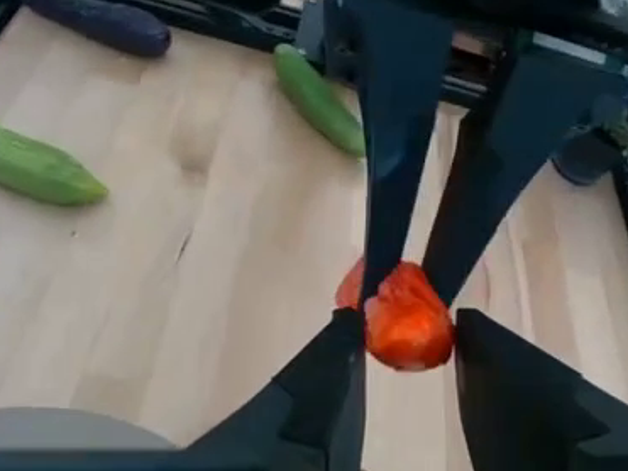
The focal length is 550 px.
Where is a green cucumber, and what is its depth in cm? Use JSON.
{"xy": [21, 163], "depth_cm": 43.3}
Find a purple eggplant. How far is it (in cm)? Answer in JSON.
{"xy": [117, 24], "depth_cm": 55.9}
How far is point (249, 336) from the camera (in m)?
0.44
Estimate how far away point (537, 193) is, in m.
0.64
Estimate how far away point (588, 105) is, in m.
0.14
